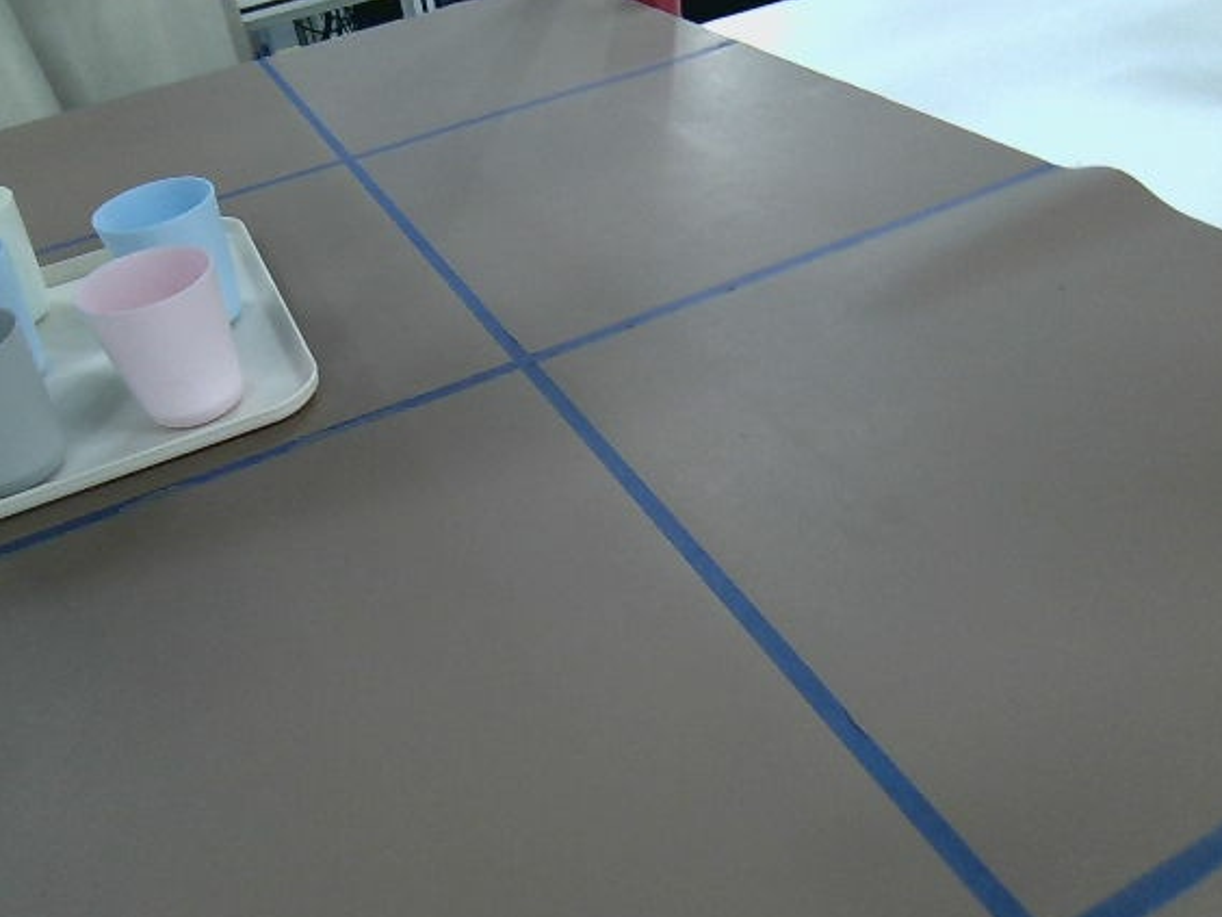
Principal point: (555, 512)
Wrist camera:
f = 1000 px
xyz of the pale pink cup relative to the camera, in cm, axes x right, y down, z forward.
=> (-20.8, -10.5, 52.1)
